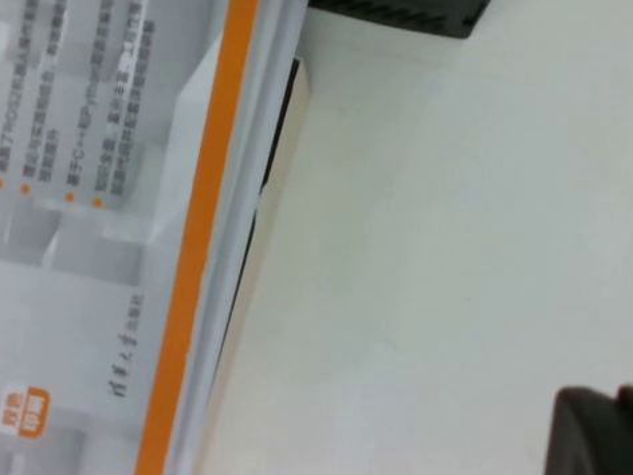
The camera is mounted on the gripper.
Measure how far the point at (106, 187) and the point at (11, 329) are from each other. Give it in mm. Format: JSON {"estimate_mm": 51}
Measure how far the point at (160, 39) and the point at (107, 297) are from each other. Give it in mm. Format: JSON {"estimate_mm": 80}
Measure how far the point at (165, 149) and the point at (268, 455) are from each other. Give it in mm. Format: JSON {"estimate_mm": 134}
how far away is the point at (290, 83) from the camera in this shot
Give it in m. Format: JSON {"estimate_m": 0.285}
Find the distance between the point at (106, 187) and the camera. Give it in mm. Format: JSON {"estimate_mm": 245}
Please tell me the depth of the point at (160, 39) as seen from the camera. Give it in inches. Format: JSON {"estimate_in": 9.7}
